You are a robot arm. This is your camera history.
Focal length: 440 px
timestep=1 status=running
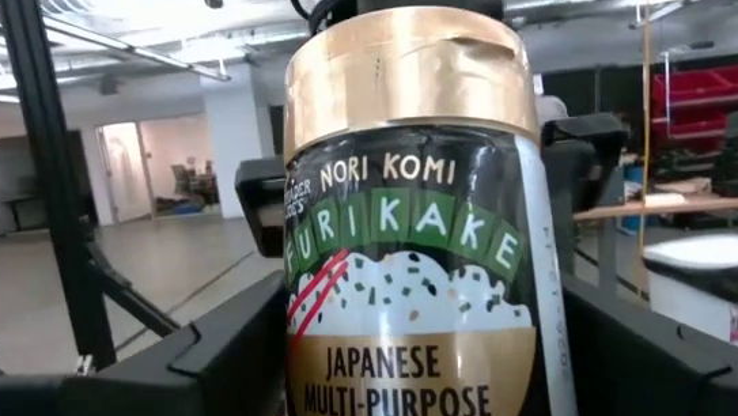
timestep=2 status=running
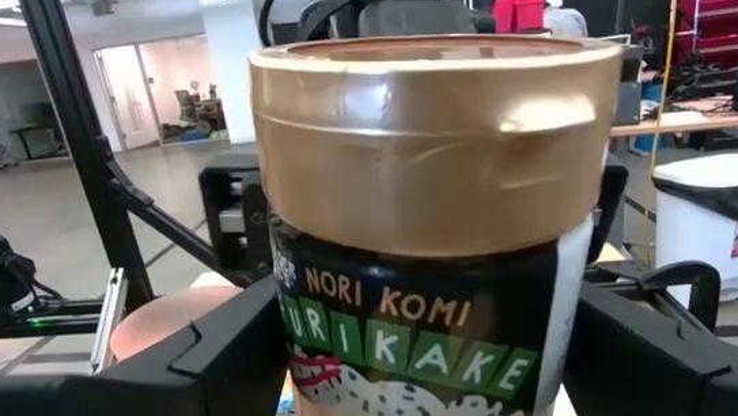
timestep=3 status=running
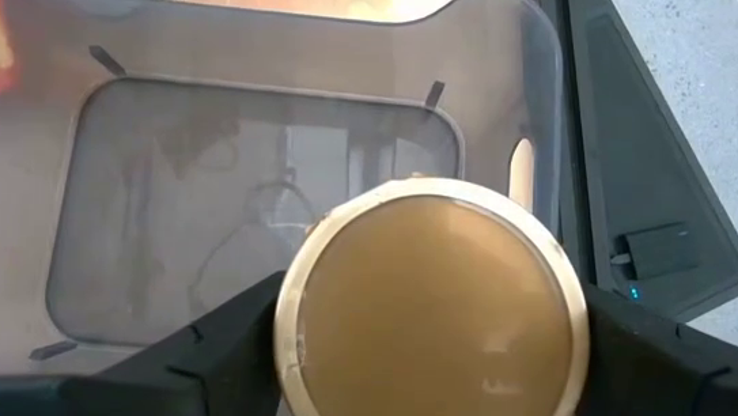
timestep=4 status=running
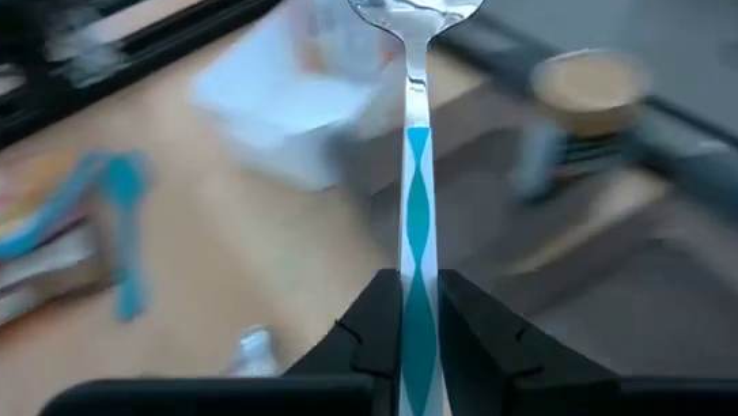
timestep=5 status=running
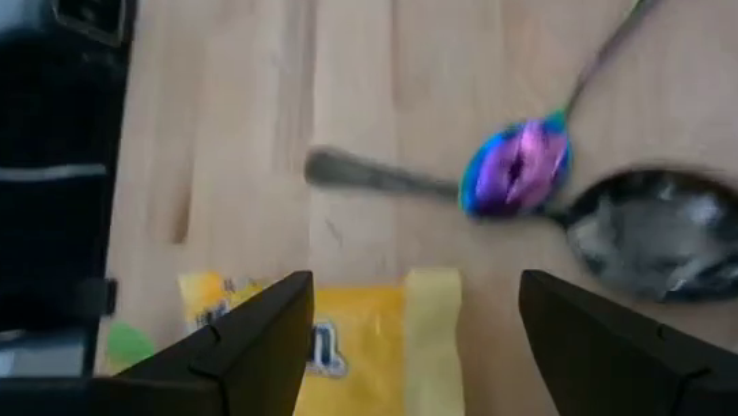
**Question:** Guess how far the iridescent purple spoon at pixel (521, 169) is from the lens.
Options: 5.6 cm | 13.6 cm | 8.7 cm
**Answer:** 13.6 cm

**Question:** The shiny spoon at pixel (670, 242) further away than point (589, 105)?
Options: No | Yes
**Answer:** No

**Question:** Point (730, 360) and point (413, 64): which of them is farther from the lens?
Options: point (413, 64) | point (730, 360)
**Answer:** point (413, 64)

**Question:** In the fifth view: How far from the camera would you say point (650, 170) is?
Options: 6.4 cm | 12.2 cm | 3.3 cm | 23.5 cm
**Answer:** 12.2 cm

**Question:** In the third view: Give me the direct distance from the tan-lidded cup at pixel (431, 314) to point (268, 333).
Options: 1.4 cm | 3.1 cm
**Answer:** 3.1 cm

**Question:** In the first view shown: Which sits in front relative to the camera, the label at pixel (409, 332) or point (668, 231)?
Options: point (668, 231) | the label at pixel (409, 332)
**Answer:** the label at pixel (409, 332)

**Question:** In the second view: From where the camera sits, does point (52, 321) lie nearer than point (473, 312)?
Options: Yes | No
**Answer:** No

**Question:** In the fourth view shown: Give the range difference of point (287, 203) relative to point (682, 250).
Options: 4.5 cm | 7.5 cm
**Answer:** 7.5 cm

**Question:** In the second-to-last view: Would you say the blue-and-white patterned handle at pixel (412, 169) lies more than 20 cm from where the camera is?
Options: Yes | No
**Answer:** No

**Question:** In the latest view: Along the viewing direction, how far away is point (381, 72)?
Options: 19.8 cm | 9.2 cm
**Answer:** 19.8 cm

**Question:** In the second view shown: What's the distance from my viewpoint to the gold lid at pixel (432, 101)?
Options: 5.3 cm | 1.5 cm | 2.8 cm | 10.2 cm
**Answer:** 5.3 cm

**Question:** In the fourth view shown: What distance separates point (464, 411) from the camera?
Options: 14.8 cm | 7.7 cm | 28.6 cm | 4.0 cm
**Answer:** 7.7 cm

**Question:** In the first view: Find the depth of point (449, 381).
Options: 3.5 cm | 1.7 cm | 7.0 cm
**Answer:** 7.0 cm

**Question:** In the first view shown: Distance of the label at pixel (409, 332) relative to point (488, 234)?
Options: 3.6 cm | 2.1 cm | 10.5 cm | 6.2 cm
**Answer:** 2.1 cm

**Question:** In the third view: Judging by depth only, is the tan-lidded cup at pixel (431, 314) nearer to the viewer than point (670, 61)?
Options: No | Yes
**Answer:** Yes

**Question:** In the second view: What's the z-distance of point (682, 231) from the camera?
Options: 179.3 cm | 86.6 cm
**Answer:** 179.3 cm

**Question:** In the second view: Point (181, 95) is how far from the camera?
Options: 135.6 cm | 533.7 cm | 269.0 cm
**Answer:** 533.7 cm

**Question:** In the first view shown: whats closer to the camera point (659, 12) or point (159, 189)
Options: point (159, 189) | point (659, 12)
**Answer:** point (659, 12)

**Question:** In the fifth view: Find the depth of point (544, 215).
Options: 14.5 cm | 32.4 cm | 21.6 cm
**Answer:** 14.5 cm

